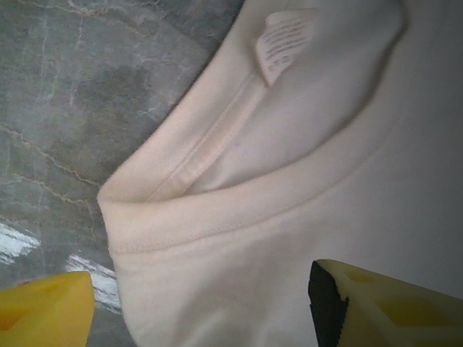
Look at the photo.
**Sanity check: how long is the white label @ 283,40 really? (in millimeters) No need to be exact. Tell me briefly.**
34mm.

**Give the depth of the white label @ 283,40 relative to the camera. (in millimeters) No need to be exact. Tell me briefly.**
Roughly 154mm.

